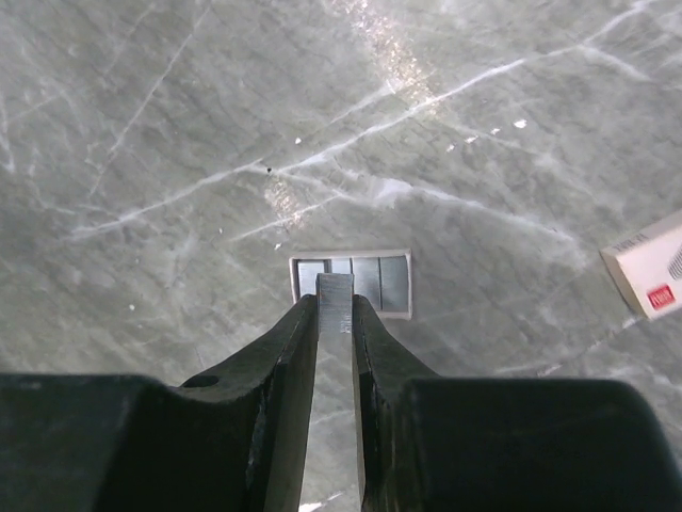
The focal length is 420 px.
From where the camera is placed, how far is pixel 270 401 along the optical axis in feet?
0.221

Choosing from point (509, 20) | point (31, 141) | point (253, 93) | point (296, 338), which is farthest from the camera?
point (31, 141)

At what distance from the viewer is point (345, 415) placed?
217 mm

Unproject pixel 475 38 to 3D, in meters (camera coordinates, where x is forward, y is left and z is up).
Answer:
(0.168, -0.051, 0.087)

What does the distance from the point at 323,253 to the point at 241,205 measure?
0.149ft

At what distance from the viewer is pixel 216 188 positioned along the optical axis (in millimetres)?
199

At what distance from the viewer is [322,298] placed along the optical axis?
0.484 feet

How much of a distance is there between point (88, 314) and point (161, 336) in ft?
0.142

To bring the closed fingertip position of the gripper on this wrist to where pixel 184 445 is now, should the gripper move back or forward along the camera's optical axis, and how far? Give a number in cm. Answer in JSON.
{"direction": "back", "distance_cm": 10.7}

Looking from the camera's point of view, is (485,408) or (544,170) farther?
(544,170)

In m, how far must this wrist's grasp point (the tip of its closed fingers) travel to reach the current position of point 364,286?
0.051

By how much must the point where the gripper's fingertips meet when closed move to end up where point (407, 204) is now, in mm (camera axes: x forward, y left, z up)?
(39, -32, 40)

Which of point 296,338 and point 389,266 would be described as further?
point 389,266

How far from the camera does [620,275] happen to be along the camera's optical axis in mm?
171

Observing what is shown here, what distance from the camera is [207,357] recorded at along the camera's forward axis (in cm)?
22.2

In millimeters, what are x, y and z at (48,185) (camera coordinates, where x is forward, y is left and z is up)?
(212, 154, 35)

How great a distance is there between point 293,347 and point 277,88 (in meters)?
0.131

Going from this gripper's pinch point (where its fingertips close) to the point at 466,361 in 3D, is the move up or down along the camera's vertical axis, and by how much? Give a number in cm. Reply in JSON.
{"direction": "down", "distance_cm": 3.3}

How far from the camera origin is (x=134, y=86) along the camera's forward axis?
19.4cm

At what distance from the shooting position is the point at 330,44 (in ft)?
0.581

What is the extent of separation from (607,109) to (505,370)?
4.79 inches

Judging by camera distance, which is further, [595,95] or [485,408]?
[595,95]

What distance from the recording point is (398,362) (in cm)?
8.7

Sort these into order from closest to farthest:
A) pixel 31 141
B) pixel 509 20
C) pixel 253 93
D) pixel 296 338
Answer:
pixel 296 338 < pixel 509 20 < pixel 253 93 < pixel 31 141

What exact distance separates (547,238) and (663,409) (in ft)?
0.323

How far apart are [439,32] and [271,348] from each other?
145 mm

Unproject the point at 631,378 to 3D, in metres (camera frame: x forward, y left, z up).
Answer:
(0.191, -0.130, -0.057)
